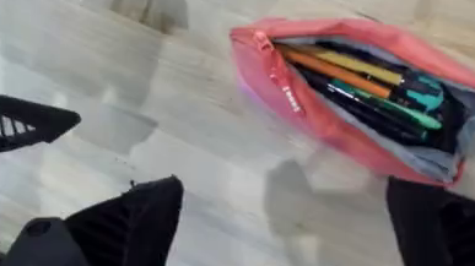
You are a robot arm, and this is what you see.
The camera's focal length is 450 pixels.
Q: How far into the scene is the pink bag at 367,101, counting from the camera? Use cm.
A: 39 cm
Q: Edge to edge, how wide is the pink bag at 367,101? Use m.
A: 0.10 m
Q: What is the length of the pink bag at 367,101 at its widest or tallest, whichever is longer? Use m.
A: 0.21 m
